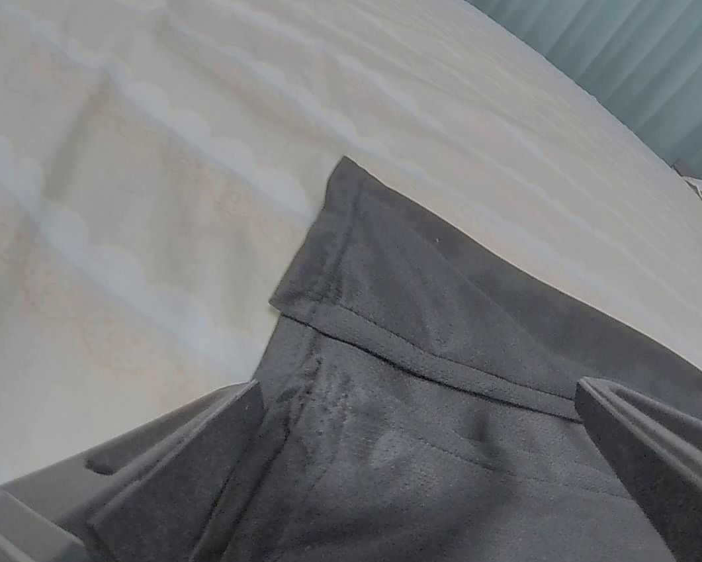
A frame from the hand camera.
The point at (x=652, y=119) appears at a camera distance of 1024 mm.
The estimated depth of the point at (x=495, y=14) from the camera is 1001 mm.
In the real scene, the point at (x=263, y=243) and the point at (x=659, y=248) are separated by 492 mm, point to point.
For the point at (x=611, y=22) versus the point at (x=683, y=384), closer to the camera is the point at (x=683, y=384).
